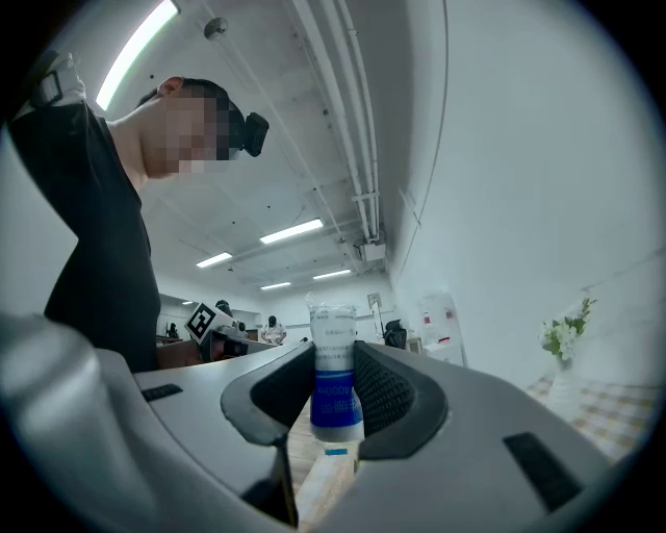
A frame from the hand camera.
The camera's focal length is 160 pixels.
Operator: Check whether the camera can see a small bottle. (yes/no)
Robot: yes
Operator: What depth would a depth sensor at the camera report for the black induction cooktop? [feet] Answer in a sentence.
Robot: The camera can't see the black induction cooktop from here.
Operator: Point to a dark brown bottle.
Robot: There isn't a dark brown bottle in this view.
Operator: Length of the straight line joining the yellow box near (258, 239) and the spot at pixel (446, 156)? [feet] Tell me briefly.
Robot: I can't see the yellow box here.
